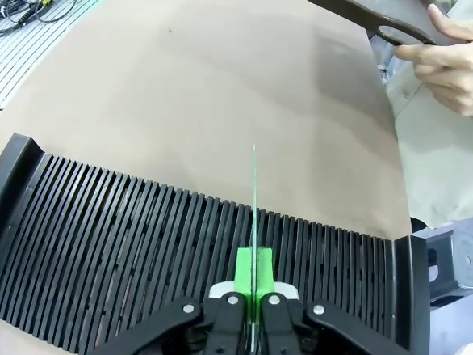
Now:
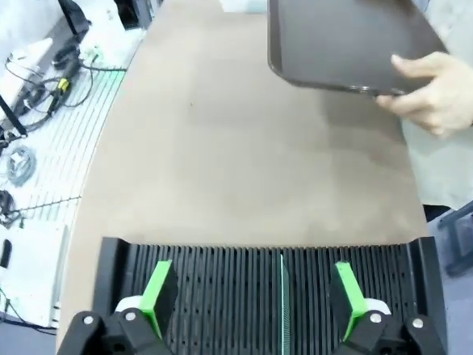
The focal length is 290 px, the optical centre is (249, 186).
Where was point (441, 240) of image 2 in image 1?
hidden
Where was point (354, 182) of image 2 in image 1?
[338, 157]
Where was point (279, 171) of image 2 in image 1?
[252, 119]
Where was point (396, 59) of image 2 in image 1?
[435, 8]
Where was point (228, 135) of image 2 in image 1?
[202, 69]
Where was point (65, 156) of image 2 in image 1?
[18, 67]
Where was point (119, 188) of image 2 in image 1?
[57, 92]
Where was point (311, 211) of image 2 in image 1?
[281, 174]
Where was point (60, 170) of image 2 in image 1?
[8, 79]
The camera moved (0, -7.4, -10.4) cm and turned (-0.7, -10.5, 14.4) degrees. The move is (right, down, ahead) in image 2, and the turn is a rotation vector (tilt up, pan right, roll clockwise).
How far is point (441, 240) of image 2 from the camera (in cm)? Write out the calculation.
Match in image 1: hidden, so can't triangulate
Depth ≈ 126.6 cm
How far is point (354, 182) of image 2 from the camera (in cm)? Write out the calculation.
Match in image 1: (338, 157)
Lens distortion: too large to triangulate
Depth ≈ 45.9 cm
